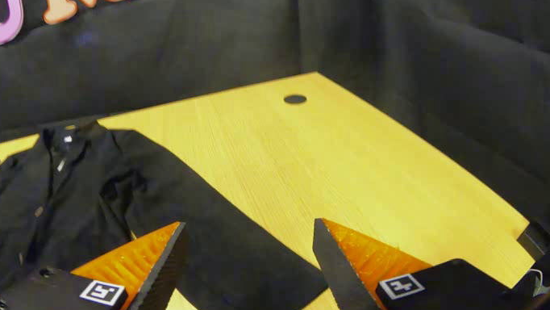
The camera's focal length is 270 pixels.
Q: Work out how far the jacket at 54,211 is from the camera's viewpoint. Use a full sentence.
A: The range from the camera to the jacket at 54,211 is 11.8 inches.
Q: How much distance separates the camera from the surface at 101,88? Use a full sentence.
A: From the lens, the surface at 101,88 is about 26.0 inches away.
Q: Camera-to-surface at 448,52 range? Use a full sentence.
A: Relative to the camera, the surface at 448,52 sits at a depth of 23.6 inches.
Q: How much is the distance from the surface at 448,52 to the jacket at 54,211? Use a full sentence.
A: The distance of the surface at 448,52 from the jacket at 54,211 is about 39.5 inches.
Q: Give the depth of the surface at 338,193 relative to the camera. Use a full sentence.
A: From the lens, the surface at 338,193 is about 13.5 inches away.
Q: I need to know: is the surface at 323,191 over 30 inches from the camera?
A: no
